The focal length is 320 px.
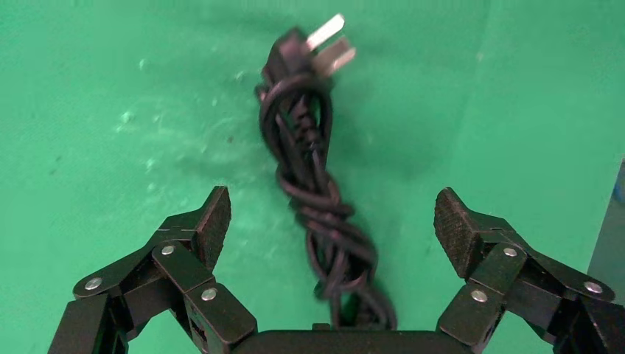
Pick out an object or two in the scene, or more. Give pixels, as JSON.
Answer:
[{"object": "power cord", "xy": [313, 184]}]

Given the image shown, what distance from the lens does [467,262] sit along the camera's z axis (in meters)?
0.123

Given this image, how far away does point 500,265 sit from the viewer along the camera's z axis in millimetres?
96

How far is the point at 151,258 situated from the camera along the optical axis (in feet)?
0.346

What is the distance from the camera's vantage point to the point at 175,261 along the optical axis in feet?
0.326

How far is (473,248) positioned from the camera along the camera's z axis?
0.121 metres
